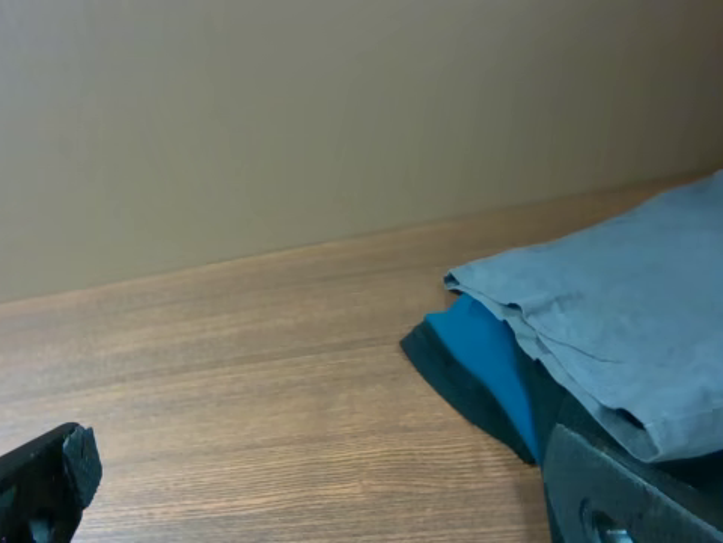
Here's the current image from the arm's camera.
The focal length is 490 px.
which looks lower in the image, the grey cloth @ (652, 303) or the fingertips In the image, the fingertips appear lower than the grey cloth @ (652, 303).
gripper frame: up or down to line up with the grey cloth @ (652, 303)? Go down.
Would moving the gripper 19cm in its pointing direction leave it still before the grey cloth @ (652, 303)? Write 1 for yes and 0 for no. 1
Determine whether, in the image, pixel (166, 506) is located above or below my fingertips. Pixel (166, 506) appears below the fingertips in the image.
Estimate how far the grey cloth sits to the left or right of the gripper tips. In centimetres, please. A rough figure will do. 24cm right to line up with the grey cloth.
